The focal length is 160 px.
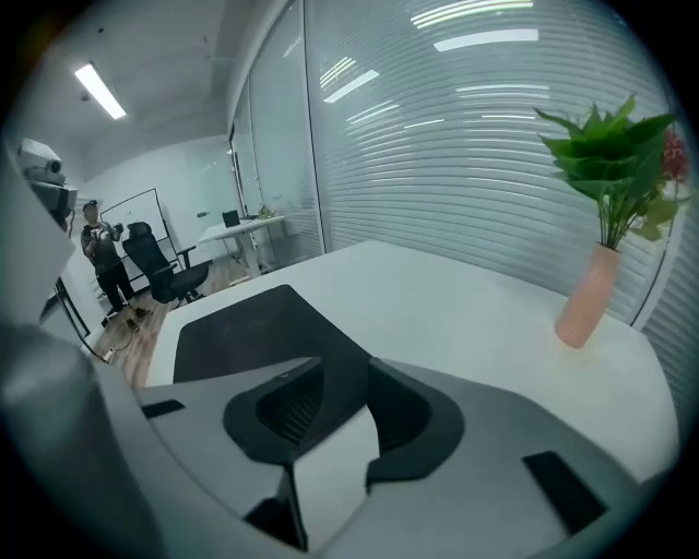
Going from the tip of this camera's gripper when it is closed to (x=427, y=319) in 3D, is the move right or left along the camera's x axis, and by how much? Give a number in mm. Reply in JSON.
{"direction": "right", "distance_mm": 117}

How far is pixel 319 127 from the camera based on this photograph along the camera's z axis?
1.880 feet

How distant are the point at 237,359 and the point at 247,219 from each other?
1632 millimetres

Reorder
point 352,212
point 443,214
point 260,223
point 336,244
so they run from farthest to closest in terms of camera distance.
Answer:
point 260,223 → point 336,244 → point 352,212 → point 443,214

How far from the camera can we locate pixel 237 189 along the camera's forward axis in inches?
113.69

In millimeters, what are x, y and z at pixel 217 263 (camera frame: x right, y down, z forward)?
(-2815, -238, 3002)

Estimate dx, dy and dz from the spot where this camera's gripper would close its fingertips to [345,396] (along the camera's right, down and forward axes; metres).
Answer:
(0.004, 0.061, 0.027)

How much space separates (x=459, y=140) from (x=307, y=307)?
0.476m

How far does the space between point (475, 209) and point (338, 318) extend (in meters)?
0.374

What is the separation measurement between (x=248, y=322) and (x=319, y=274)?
0.180m

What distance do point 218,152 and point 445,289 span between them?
437.6cm

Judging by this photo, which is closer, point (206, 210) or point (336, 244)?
point (336, 244)

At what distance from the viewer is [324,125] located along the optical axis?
549 mm

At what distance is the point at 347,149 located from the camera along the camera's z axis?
521 millimetres

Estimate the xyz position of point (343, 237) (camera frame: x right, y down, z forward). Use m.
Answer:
(-0.025, -0.168, 0.729)

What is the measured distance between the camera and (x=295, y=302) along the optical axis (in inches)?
10.80

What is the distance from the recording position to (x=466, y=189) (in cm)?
30.3

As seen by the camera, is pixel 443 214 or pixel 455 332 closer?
pixel 455 332

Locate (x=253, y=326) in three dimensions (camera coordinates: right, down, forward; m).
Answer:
(-0.144, 0.079, 0.224)

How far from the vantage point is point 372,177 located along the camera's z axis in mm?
493

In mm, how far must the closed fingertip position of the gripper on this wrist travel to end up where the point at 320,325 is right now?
121

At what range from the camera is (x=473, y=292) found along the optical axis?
25.5 cm

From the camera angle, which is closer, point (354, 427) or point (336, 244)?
point (354, 427)

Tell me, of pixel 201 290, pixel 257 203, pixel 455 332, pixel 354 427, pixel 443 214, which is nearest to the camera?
pixel 354 427

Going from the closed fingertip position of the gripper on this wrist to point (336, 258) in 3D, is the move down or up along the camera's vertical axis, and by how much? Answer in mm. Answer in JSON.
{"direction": "up", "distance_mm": 99}

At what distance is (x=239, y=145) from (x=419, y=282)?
9.427 ft

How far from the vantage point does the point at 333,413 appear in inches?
4.74
